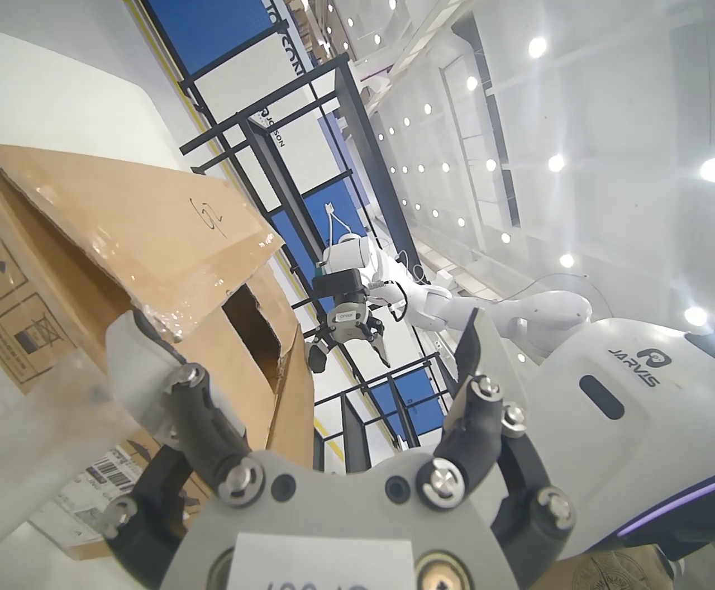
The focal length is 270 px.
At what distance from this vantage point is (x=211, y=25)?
217.8 cm

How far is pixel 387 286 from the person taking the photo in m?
0.50

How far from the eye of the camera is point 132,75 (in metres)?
1.67

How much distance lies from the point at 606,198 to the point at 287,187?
4854 mm

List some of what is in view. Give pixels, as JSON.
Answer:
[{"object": "box", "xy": [167, 223]}]

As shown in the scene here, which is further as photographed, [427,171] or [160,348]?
[427,171]

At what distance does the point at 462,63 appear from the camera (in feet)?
13.21

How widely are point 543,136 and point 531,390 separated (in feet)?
16.87

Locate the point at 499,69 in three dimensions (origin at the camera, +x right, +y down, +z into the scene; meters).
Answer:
(2.395, -3.502, 3.797)

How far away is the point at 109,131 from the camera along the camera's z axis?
412mm

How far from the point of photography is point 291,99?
2.46 m

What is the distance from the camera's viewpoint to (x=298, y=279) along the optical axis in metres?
3.40

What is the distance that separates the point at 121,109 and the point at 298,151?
2573 millimetres

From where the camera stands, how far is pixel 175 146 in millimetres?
616

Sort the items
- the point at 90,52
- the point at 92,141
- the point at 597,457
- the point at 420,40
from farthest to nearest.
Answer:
the point at 420,40
the point at 90,52
the point at 92,141
the point at 597,457

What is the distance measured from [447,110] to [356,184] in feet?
10.64

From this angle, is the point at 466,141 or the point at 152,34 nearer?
the point at 152,34

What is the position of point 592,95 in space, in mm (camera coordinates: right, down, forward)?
(3235, -2641, 3093)
